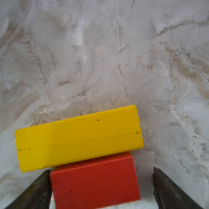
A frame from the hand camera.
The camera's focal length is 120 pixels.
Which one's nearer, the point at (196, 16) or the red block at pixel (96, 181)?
red block at pixel (96, 181)

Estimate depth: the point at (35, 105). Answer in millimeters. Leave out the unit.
98

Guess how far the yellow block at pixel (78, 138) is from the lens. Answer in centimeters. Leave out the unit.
8.3

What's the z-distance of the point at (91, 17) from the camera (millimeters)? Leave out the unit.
105

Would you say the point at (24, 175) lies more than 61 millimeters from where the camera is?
yes

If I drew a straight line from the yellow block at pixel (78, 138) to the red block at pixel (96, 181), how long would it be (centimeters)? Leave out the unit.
2.9

